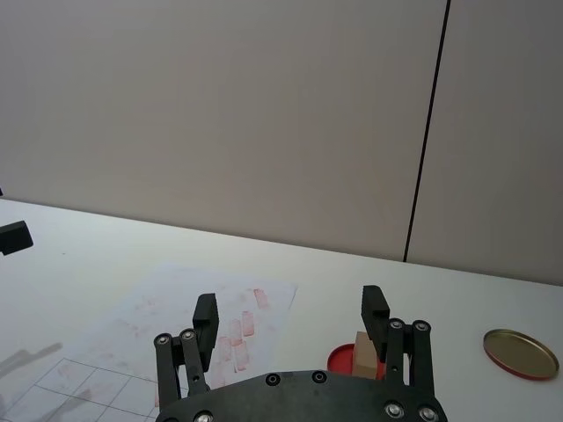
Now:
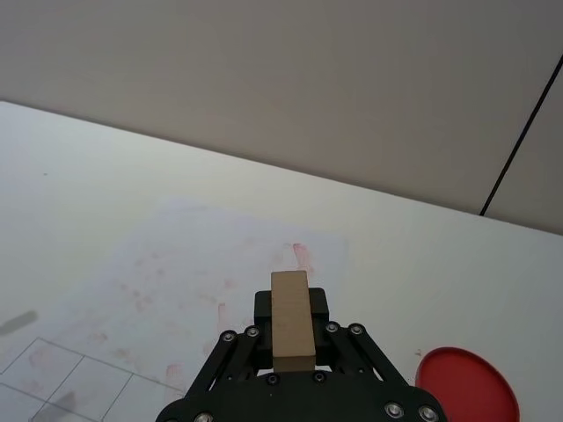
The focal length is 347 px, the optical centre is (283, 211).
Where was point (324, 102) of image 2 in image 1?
[273, 187]
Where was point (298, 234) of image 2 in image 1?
[258, 282]
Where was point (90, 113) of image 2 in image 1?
[100, 207]
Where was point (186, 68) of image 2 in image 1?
[175, 170]
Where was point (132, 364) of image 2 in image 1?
[131, 370]
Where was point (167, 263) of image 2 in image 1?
[158, 306]
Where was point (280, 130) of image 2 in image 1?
[244, 209]
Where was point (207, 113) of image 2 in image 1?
[190, 201]
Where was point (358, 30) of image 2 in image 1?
[290, 139]
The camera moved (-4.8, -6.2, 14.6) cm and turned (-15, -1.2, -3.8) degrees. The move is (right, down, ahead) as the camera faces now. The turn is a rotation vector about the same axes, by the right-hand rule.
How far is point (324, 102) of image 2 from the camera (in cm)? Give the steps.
Same point in image 1: (273, 187)
Lens distortion: small
With the camera's turn undone = (273, 187) rotated by (15, 1.2, 3.8) degrees = (285, 91)
Parallax in x = 285 − 324 = -39 px
Pixels from centre = 285 − 283 = 2 px
Depth = (focal length × move right − pixels from centre × move ahead) ÷ parallax = (347 × (-4.8) − 2 × 14.6) ÷ (-39) = (-1665.6 − 29.2) ÷ (-39) = -1694.8 ÷ (-39) = 43.5 cm
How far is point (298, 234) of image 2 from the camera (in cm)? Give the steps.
Same point in image 1: (258, 282)
Lens distortion: small
With the camera's turn undone = (258, 282) rotated by (15, 1.2, 3.8) degrees = (264, 189)
Parallax in y = 189 − 234 = -45 px
Pixels from centre = 189 − 211 = -22 px
Depth = (focal length × move down − pixels from centre × move ahead) ÷ parallax = (347 × (-6.2) − (-22) × 14.6) ÷ (-45) = (-2151.4 − (-321.2)) ÷ (-45) = -1830.2 ÷ (-45) = 40.7 cm
